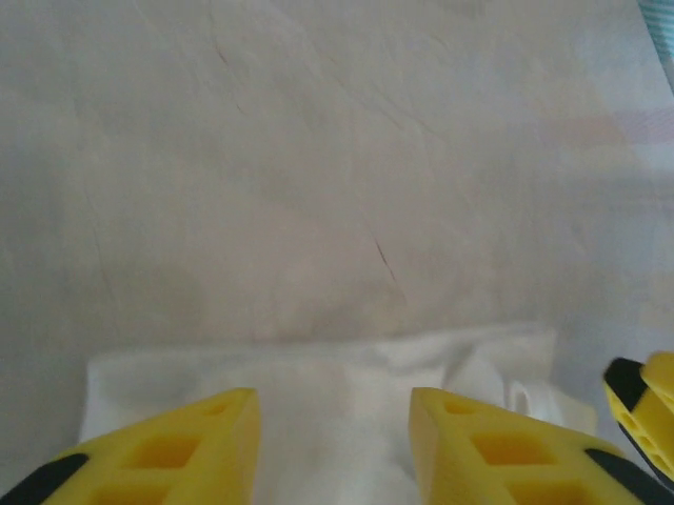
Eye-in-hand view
[request] How far left or right should I steer the arm to line up with the white fabric seen at (335, 400)? Tell me briefly.
[reply] Should be 0.1 centimeters to the right.
[request] Is the gripper going to be short of the white fabric seen at (335, 400) even after moving 7 centimeters in the direction it points?
[reply] no
